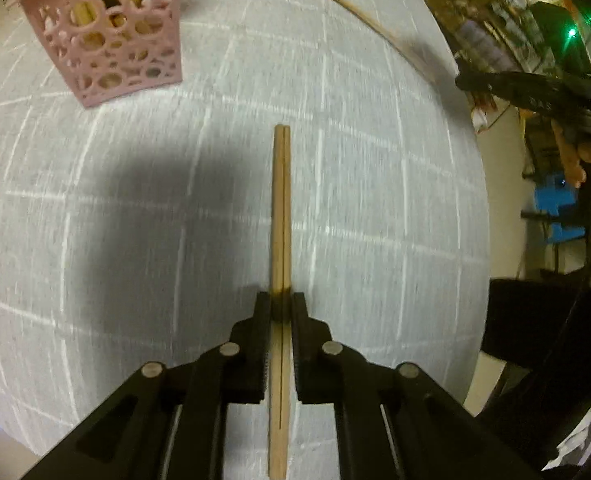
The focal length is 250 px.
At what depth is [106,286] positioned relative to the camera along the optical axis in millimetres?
99

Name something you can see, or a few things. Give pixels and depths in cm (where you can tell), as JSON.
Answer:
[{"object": "pink holder", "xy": [108, 42]}, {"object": "tablecloth", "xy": [373, 185], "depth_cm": 15.8}]

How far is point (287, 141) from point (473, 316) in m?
0.230

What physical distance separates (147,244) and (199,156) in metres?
0.054

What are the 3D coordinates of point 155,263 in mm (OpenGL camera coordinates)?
(-69, -12, -110)

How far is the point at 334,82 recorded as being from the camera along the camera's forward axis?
156mm

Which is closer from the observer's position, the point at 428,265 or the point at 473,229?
the point at 428,265

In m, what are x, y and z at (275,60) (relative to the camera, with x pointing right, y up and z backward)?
(-0.012, 0.125, -0.142)

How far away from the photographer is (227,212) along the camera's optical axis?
0.410 feet

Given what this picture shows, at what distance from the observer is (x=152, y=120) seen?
0.371ft

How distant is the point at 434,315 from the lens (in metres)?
0.171

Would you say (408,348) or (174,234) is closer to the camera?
(174,234)

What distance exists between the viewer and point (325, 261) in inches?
5.56

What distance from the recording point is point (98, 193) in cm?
10.1

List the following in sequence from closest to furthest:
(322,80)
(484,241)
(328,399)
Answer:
1. (328,399)
2. (322,80)
3. (484,241)

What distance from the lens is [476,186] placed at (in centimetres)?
20.9

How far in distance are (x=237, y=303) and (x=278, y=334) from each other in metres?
0.026

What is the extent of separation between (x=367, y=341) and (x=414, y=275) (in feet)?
0.192
